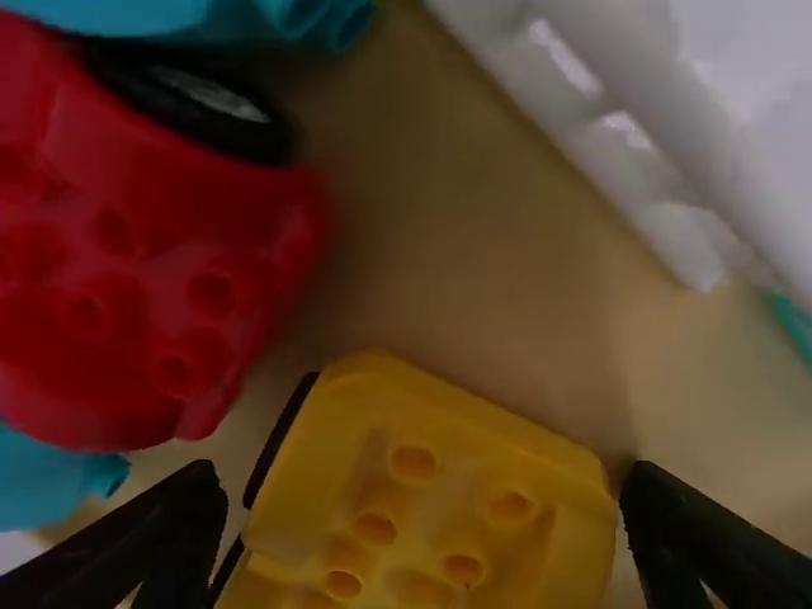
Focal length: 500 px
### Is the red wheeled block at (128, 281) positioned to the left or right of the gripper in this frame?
left

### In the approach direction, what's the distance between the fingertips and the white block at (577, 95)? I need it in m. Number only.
0.013

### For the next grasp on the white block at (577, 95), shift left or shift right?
right

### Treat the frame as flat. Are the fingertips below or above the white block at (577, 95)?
below

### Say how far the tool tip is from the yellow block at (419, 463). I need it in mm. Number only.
15

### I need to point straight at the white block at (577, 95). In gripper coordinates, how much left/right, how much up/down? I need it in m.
0.024 to the right / 0.069 up

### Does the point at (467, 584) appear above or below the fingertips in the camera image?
below

